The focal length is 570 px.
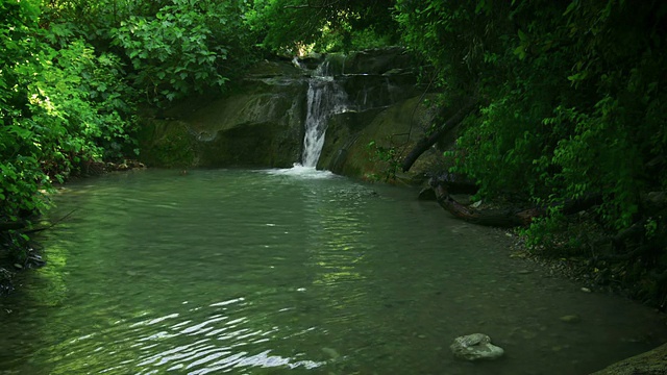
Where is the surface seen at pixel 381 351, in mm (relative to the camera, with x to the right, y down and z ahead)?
(360, 1219, 4227)

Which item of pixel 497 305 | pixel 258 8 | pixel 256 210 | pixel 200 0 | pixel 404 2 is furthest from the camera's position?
pixel 200 0

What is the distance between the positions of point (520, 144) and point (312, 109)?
12.4 metres

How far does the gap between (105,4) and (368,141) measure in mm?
9029

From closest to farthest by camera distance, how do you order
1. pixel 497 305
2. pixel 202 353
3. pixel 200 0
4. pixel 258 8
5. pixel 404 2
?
pixel 202 353
pixel 497 305
pixel 404 2
pixel 258 8
pixel 200 0

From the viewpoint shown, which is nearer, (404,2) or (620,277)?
(620,277)

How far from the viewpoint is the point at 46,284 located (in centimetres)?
563

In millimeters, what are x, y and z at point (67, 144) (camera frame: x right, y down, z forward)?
(-4844, -787, 10352)

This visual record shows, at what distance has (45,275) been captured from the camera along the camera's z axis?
19.5 feet

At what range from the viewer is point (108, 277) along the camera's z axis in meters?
5.96

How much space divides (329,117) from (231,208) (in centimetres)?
805

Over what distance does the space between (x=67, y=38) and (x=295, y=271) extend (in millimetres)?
13154

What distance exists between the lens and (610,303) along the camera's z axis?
5098 millimetres

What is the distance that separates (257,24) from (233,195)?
4.10 meters

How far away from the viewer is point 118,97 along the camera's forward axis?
1733cm

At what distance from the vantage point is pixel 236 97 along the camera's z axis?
18.2 meters

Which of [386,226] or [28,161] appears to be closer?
[28,161]

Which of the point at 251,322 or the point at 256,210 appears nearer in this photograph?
the point at 251,322

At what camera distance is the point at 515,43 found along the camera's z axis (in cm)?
636

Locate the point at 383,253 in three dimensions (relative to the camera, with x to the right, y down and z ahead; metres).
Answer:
(0.61, 0.81, 6.98)

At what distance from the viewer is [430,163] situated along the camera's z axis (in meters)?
13.2

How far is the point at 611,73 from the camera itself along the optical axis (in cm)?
408

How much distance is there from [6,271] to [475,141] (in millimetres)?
5429
